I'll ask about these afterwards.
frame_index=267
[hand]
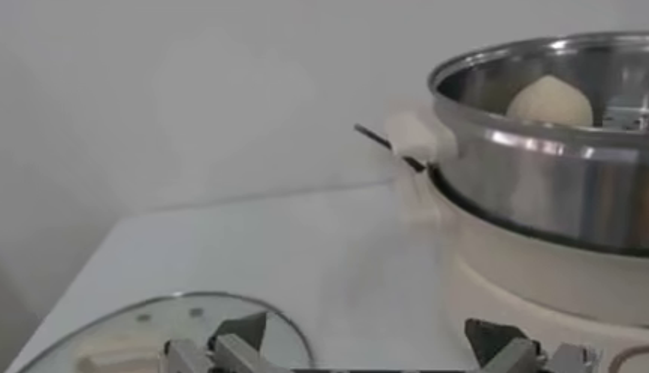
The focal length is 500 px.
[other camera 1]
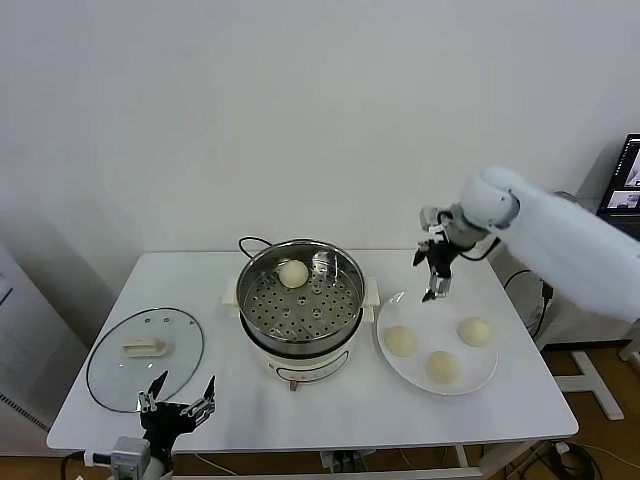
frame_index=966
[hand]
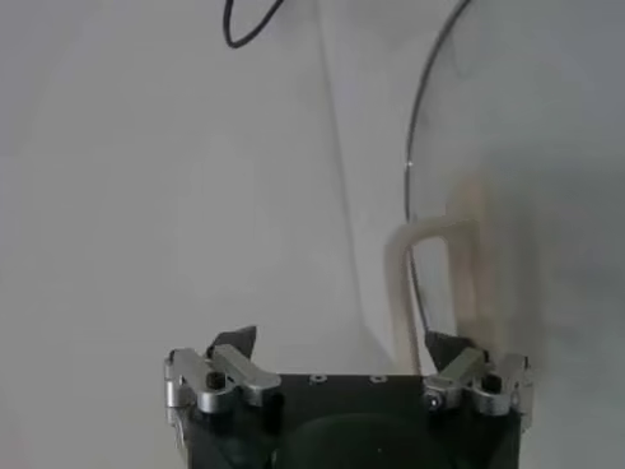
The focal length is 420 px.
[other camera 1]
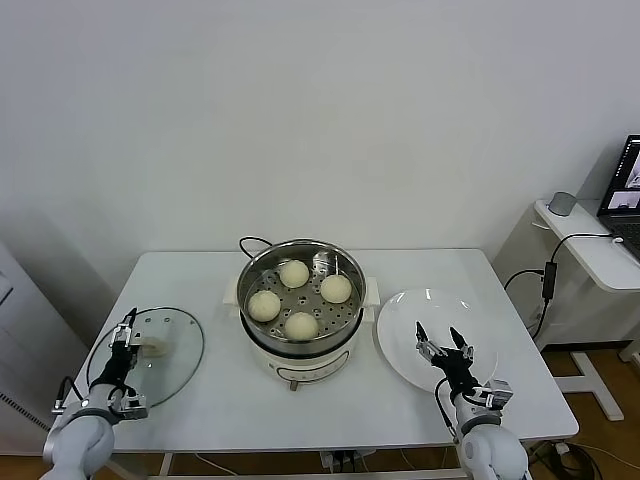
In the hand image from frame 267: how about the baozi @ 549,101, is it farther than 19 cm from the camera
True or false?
True
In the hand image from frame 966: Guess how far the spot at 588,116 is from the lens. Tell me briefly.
Roughly 17.1 cm.
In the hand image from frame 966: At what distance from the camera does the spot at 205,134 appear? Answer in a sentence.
It's 51.0 cm away.
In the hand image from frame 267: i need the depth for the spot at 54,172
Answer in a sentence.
I'd estimate 69.8 cm.
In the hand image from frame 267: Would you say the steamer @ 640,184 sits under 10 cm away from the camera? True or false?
False
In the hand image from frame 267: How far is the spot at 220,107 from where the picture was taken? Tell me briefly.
Approximately 66.9 cm.
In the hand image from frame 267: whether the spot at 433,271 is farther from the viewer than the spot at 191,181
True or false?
False
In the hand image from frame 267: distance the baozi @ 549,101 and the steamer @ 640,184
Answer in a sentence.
It's about 18.3 cm.
